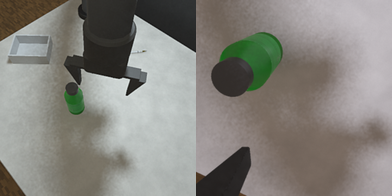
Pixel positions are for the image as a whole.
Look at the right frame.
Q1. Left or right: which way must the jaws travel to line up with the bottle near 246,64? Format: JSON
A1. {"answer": "left"}

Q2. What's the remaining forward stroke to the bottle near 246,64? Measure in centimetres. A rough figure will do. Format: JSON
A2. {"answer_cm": 7}

